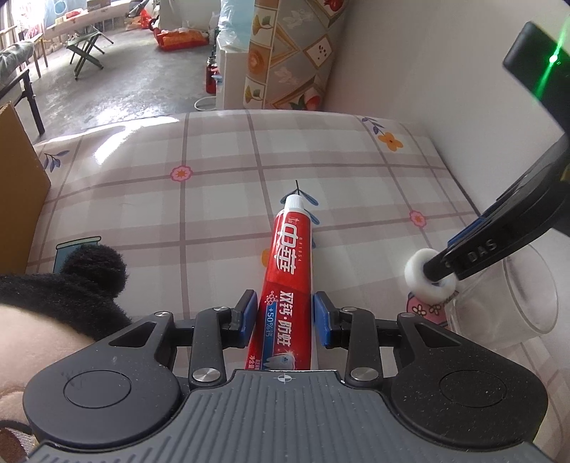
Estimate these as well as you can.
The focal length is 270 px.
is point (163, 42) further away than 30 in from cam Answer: Yes.
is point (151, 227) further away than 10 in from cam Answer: No.
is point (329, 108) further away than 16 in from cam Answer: Yes.
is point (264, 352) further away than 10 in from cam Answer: No.
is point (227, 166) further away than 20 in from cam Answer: No.
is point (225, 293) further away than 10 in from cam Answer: No.
